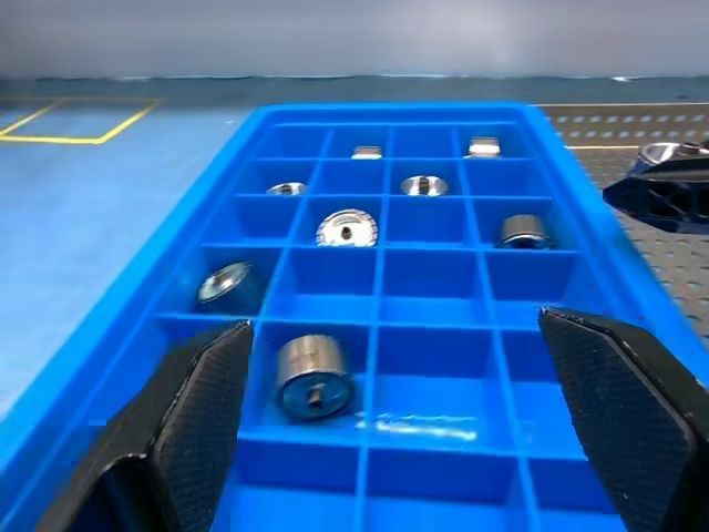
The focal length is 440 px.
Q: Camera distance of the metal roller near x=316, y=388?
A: Approx. 19.0 cm.
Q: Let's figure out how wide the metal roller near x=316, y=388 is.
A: Approx. 3.1 cm.
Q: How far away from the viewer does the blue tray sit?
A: Approx. 15.1 cm.
